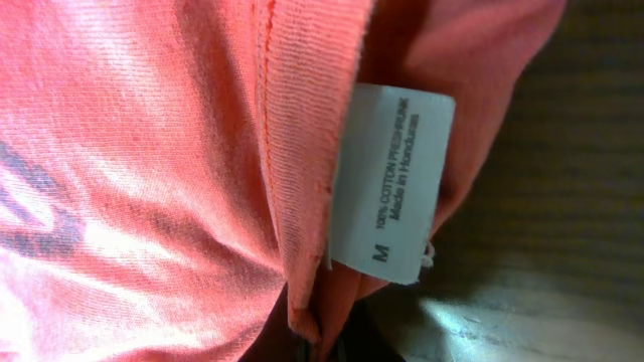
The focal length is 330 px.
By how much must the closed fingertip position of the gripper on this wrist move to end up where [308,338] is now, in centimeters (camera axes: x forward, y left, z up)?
(-2.8, 0.2, 0.2)

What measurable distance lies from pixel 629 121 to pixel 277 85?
0.08 metres

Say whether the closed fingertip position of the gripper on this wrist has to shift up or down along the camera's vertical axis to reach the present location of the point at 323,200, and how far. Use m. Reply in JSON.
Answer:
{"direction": "up", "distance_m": 0.030}

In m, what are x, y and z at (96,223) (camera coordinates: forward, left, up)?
(0.114, 0.079, -0.016)

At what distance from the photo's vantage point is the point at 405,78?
0.260ft

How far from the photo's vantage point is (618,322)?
76 millimetres

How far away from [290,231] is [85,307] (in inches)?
4.28

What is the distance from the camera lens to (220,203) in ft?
0.32

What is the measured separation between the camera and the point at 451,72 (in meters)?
0.07

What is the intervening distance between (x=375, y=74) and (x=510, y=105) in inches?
1.23

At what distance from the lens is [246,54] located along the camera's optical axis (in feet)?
0.28

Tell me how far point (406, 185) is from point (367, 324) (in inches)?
1.32

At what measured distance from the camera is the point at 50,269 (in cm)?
12.9

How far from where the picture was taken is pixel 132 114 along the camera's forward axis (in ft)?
0.33

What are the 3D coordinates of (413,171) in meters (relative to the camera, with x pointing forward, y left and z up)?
(0.079, -0.023, 0.002)

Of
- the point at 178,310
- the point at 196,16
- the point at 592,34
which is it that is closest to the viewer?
the point at 592,34

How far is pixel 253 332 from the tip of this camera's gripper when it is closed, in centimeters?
3.4

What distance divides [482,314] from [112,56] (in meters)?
0.13

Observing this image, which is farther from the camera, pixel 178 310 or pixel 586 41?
pixel 178 310

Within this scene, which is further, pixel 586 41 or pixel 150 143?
pixel 150 143

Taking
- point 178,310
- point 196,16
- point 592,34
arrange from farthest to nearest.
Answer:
point 178,310 → point 196,16 → point 592,34

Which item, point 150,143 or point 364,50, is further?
point 150,143

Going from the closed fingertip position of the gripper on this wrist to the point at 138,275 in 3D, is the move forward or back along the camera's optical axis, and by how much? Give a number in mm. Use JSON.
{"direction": "forward", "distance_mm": 24}

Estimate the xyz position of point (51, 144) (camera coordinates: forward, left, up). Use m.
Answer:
(0.108, 0.089, 0.012)

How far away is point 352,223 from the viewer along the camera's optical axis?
8.6 cm

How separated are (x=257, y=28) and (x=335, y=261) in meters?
0.06

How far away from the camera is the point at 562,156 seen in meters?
0.07
